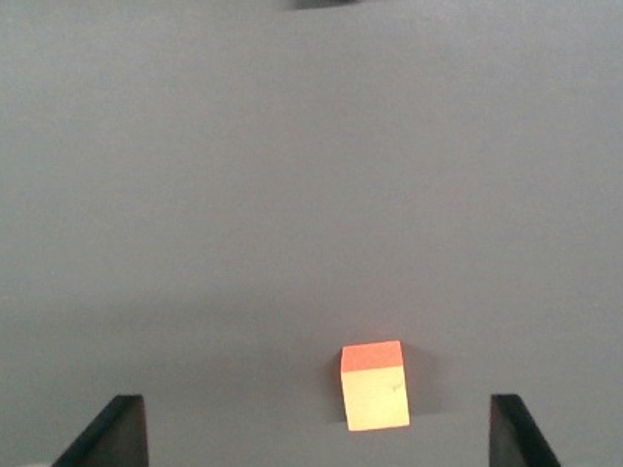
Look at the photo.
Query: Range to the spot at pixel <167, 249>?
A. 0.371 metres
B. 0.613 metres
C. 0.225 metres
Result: B.
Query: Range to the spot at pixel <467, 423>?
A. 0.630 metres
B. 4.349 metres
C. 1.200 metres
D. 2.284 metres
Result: A.
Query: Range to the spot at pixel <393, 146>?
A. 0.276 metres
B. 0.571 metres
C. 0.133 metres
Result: B.
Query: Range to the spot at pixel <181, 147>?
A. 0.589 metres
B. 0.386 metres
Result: A.
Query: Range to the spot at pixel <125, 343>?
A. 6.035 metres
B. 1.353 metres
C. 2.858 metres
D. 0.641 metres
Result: D.
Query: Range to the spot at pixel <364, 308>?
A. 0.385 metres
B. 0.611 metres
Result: B.
